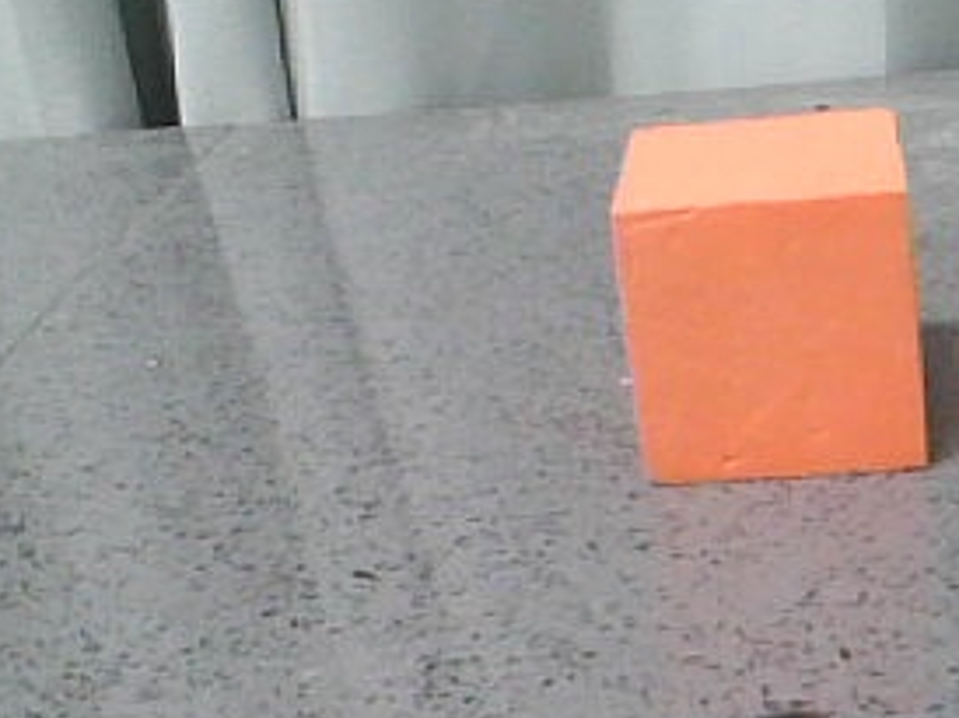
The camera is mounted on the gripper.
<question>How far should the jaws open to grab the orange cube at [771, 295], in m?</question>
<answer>~0.06 m</answer>
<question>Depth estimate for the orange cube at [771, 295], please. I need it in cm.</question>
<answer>~34 cm</answer>
